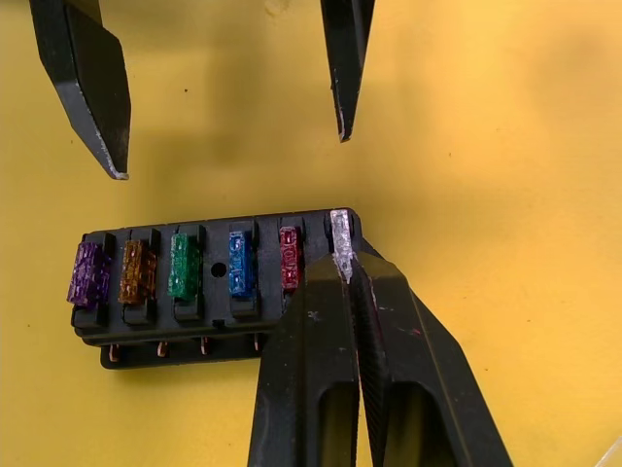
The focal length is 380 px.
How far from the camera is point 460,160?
0.541 feet

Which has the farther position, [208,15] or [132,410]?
[208,15]

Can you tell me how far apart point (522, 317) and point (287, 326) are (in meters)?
0.110

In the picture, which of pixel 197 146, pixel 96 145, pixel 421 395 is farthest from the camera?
pixel 197 146

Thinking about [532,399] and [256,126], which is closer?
[532,399]

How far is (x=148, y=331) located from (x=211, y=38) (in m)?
0.155

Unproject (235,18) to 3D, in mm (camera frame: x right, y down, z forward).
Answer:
(-39, -115, 202)

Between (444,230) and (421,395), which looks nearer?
(421,395)

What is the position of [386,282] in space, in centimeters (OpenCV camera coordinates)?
(1.6, 1.0, 7.6)

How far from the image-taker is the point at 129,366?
0.443 ft

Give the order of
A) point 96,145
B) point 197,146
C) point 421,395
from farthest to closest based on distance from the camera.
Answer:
1. point 197,146
2. point 96,145
3. point 421,395

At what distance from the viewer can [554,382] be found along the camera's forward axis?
0.131m

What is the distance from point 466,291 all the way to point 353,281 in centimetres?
7.3

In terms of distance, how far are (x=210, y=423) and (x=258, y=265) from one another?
62 mm

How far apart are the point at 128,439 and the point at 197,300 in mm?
63

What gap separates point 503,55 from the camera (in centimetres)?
18.4

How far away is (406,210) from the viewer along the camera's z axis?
6.19 inches

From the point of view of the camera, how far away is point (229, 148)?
17.4 centimetres

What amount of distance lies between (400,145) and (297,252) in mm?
79

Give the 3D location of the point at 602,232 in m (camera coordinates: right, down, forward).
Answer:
(0.119, 0.000, 0.151)

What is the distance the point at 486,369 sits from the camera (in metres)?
0.134

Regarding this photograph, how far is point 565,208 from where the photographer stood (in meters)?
0.155

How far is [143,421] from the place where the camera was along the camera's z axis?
13.8 centimetres
